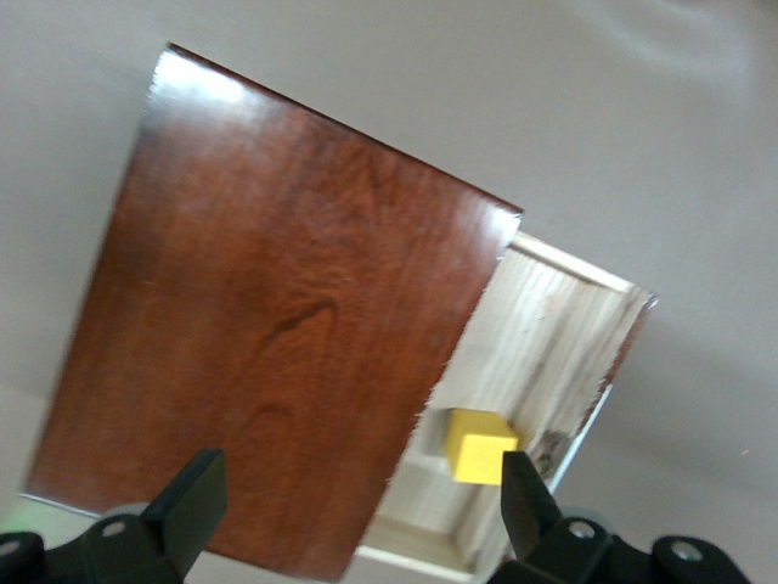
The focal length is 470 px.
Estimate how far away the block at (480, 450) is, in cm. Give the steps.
Actual size ≈ 6.7 cm
Edges: (477, 484), (485, 411)
Size in the image = √((485 - 477)² + (484 - 411)²) = 73 px
Distance = focal length × actual size / size in the image = 470 × 6.7 / 73 = 43.1 cm
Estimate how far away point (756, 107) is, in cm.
54.0
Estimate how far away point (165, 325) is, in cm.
33.0
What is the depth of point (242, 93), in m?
0.301
